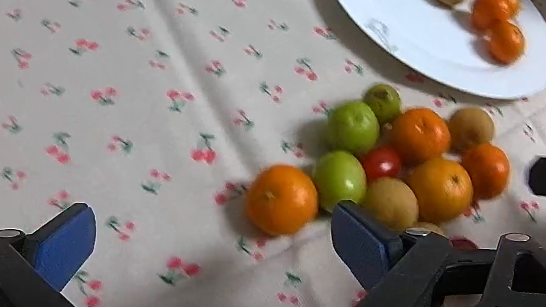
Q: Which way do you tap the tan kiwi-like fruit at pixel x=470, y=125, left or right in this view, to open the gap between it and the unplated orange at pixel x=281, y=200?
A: Right
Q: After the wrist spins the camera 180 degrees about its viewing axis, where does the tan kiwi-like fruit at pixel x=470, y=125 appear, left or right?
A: Left
